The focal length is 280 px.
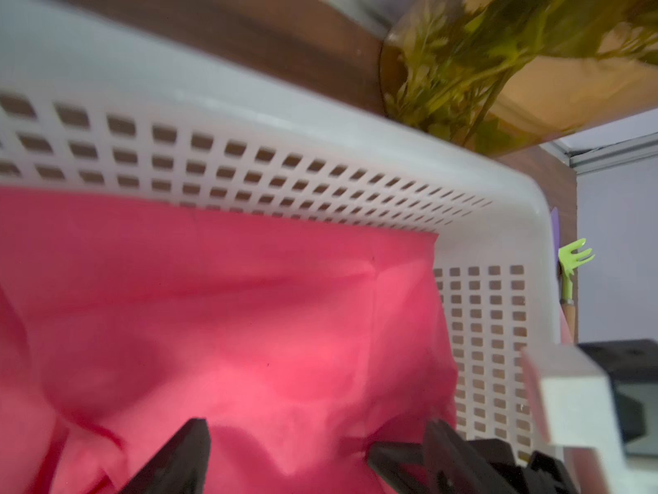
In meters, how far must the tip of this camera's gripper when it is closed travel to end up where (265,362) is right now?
0.052

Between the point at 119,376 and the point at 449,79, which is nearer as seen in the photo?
the point at 119,376

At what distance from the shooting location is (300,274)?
14.8 centimetres

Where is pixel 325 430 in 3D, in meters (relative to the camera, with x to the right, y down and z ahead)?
(-0.002, 0.100, 0.155)

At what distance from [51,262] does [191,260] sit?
49 millimetres

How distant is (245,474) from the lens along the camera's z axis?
12.9 cm

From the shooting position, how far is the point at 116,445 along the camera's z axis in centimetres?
10.4

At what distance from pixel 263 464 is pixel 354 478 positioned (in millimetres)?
62

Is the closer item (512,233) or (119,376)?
(119,376)

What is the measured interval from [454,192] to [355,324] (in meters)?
0.088

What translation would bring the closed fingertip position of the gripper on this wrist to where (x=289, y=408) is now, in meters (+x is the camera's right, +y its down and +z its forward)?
(-0.018, 0.026, 0.053)

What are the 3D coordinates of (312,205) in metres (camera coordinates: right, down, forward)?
(-0.009, -0.019, 0.142)

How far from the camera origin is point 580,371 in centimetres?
10.4

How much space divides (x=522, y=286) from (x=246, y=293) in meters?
0.195

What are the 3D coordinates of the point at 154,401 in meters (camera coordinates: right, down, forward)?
(-0.074, 0.061, 0.111)

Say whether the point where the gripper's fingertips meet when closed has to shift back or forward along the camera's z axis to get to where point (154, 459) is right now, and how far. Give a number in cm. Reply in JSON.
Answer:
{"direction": "back", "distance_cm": 2.5}

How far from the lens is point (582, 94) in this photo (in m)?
0.192

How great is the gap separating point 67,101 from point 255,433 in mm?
144

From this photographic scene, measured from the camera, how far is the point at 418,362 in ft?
0.603

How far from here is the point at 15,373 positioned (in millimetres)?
97

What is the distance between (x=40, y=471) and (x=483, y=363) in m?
0.264

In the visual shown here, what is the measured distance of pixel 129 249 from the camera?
0.113 meters

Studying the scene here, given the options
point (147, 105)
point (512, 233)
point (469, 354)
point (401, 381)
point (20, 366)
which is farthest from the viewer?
point (469, 354)

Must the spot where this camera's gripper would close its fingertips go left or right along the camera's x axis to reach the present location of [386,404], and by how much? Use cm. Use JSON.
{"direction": "right", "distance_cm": 4.1}

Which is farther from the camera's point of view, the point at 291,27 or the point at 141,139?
the point at 291,27

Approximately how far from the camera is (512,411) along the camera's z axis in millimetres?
203

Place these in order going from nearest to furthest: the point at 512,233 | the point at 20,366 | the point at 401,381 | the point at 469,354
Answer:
the point at 20,366, the point at 401,381, the point at 512,233, the point at 469,354
